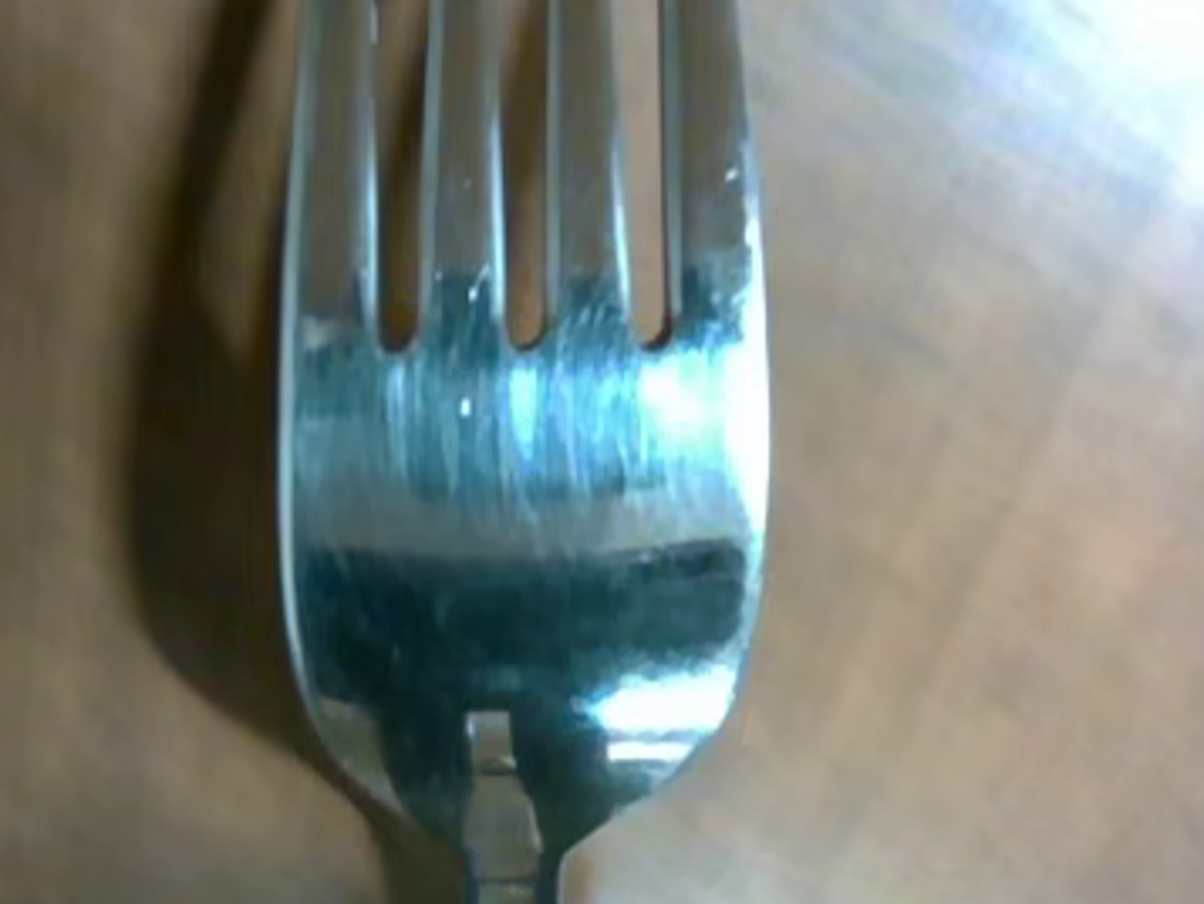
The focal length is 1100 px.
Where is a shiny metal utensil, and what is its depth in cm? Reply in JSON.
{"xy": [521, 484], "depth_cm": 6.7}
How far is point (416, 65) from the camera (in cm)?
6.5
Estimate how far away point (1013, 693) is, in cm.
8.9
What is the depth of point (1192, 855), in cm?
9.9
